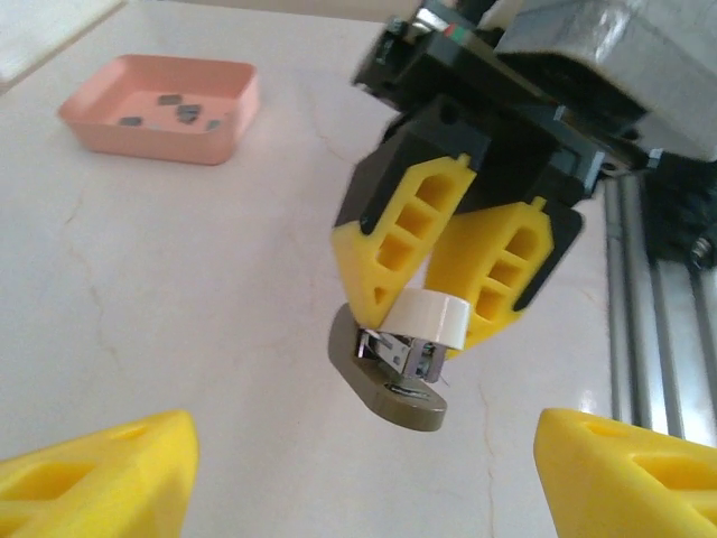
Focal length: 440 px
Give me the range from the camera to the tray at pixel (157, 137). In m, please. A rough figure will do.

0.43 m, roughly.

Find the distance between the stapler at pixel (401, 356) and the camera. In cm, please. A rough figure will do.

The depth is 14 cm.

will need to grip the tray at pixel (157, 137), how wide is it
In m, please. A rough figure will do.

My estimate is 0.19 m.

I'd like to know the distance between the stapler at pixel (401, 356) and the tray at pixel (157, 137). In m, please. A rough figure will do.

Around 0.39 m.

